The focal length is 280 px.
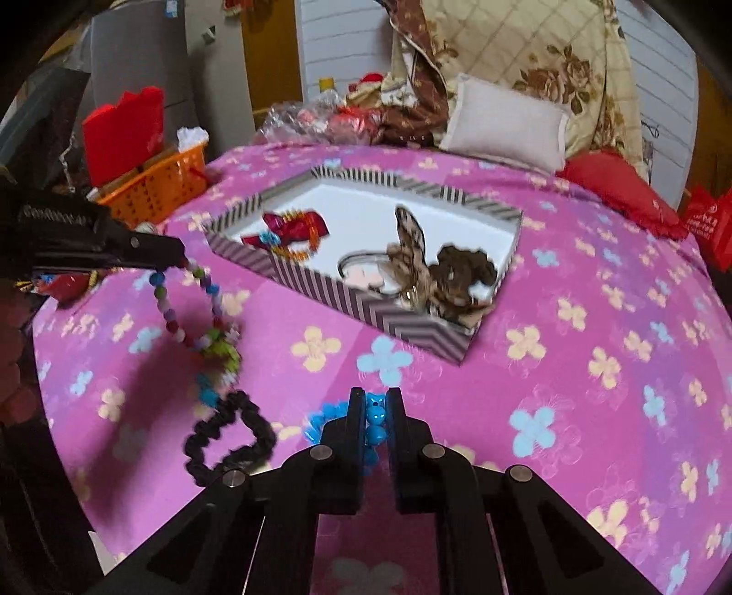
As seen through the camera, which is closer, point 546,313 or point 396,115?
point 546,313

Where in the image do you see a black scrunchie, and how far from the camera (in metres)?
(229, 435), 0.163 metres

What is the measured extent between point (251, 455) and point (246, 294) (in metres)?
0.164

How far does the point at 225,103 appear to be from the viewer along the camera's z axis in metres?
1.058

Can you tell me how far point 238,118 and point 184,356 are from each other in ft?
5.193

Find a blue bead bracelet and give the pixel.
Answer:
(374, 419)

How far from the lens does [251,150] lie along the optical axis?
702 mm

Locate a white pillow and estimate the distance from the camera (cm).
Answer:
(508,124), 64.0 cm

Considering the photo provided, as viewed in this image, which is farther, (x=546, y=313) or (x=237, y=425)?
(x=546, y=313)

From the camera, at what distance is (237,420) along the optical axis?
17.0 centimetres

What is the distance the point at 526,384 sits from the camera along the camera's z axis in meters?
0.178

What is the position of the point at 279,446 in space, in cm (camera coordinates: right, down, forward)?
(-5.5, 7.5, 15.9)

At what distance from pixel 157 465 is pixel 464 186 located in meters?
0.530

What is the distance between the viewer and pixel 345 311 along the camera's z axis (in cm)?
22.7

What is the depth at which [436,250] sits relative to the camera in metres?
0.288

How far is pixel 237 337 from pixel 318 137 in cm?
85.2

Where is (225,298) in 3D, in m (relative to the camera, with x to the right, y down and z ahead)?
(-0.143, -0.027, 0.256)

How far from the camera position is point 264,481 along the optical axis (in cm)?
6.8

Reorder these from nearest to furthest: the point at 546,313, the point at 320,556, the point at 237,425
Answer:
the point at 320,556 < the point at 237,425 < the point at 546,313

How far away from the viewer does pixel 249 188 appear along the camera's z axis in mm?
482
